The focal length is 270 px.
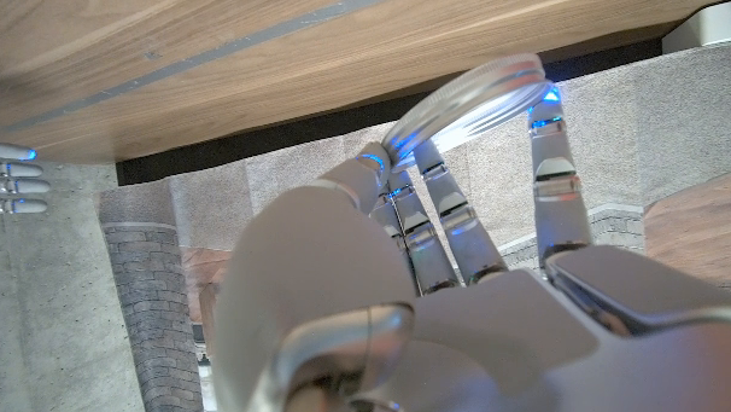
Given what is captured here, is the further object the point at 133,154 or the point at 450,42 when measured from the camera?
the point at 133,154

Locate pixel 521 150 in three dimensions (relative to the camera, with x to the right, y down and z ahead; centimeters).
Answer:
(24.9, -8.0, 42.3)

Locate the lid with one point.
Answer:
(475, 94)

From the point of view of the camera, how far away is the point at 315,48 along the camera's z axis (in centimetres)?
36.0

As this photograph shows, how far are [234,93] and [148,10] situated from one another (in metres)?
0.186

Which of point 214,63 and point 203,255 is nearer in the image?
point 214,63

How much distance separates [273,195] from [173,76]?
0.812 feet

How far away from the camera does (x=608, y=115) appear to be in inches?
15.03

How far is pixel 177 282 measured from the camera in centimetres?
68.3

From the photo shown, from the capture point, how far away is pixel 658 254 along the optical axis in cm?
36.5

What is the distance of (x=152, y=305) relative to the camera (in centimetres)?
70.8

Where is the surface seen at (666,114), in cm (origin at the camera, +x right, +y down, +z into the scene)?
(41.3, -11.5, 36.0)

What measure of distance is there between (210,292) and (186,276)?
0.266 feet

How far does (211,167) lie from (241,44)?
0.426 metres

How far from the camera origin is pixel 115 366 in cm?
78.7

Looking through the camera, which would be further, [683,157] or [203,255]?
[203,255]

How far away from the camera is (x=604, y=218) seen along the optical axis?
0.387m

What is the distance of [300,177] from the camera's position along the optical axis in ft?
1.830
